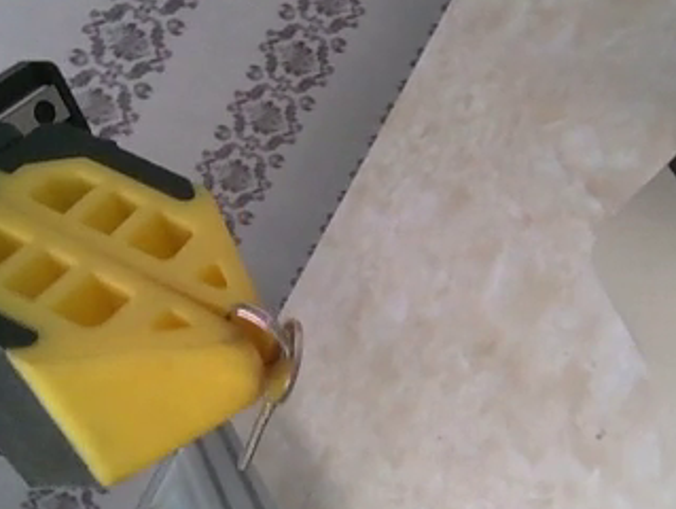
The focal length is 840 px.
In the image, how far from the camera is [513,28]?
0.609 meters

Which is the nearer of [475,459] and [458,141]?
[475,459]

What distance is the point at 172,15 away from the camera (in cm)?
71.3

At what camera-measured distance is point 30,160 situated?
6.81 inches

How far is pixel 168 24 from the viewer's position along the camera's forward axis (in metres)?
0.714

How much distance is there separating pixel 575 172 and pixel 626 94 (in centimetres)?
5.4

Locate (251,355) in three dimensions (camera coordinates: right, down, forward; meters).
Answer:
(-0.015, 0.017, 0.145)

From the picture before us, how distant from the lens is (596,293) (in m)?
0.435

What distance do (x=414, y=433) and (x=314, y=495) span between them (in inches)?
4.17

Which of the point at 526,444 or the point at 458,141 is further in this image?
the point at 458,141

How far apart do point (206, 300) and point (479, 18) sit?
1.843 ft

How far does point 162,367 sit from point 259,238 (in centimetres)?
65.8

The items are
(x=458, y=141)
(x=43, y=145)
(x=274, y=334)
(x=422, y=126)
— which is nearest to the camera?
(x=274, y=334)

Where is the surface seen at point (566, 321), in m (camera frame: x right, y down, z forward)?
(0.125, 0.036, 0.446)

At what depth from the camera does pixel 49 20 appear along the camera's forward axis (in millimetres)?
682

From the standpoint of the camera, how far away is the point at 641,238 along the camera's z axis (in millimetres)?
310

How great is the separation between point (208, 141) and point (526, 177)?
0.330 meters

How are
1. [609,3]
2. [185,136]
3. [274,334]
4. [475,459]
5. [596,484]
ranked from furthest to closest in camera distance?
[185,136]
[609,3]
[475,459]
[596,484]
[274,334]

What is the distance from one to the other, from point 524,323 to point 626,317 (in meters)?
0.173

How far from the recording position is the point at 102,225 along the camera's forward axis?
0.164 metres

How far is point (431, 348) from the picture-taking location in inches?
21.18

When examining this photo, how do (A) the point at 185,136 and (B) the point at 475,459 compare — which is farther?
(A) the point at 185,136

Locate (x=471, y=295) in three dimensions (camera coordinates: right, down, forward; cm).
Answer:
(8.5, 2.6, 52.4)
